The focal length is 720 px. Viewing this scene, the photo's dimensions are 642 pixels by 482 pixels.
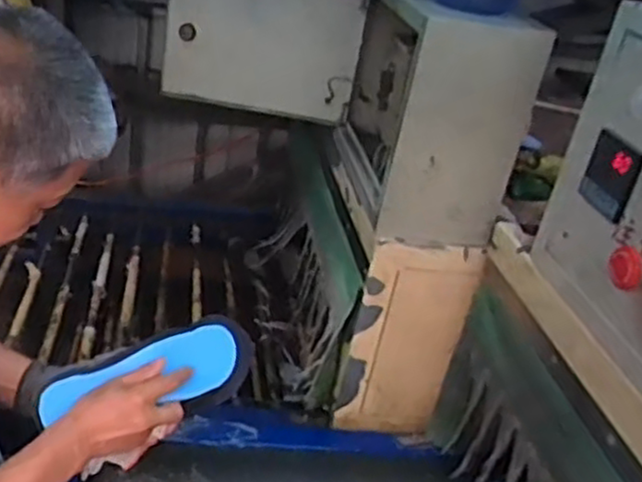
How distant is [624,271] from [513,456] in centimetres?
31.7

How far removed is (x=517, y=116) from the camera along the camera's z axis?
1.06 meters

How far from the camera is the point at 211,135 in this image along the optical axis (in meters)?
2.73

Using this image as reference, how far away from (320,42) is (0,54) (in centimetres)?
87.6

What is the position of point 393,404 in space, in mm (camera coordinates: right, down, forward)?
(110, 262, 1217)

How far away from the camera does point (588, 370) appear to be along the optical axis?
2.700 ft

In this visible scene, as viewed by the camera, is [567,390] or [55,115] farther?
[567,390]

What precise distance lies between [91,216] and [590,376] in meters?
1.44

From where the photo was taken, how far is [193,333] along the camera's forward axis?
97.6 centimetres

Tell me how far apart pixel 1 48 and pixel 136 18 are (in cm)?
201.2

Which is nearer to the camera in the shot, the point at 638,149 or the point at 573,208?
the point at 638,149

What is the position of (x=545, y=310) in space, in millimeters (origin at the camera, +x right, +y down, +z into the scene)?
(261, 81, 920)

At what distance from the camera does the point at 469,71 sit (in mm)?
988

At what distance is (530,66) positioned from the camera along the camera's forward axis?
3.316 ft

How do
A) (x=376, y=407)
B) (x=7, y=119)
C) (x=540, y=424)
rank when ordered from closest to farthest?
(x=7, y=119) < (x=540, y=424) < (x=376, y=407)

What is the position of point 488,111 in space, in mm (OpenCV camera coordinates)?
(224, -180, 1034)

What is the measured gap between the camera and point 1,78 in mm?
607

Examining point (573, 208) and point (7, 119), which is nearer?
point (7, 119)

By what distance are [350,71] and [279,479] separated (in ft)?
2.61

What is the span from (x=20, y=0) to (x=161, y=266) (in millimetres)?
706

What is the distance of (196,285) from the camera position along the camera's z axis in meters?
1.66

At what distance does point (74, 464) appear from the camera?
813 mm

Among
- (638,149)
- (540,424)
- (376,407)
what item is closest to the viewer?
(638,149)
